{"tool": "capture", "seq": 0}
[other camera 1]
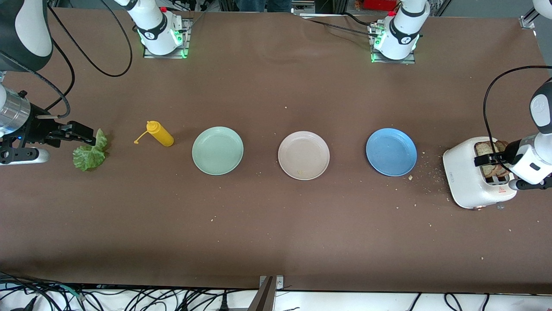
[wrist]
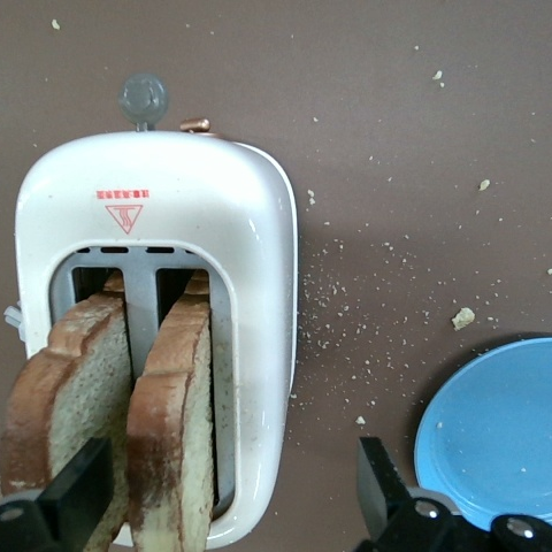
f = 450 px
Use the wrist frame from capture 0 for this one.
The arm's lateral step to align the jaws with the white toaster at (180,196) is 2.6 cm left.
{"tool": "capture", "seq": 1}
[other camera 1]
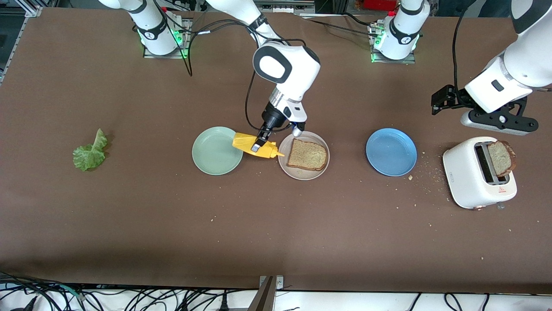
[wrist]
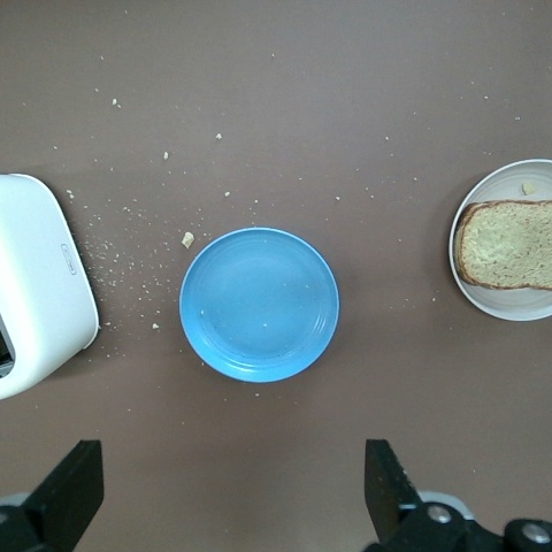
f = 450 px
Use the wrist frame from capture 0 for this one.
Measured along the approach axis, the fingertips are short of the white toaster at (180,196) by 3.8 cm.
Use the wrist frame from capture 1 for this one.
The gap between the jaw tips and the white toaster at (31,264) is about 36.3 cm.
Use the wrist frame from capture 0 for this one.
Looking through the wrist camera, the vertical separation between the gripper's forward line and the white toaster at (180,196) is 9.6 cm up.
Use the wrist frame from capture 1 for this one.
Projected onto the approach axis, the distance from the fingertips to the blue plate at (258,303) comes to 40.8 cm.
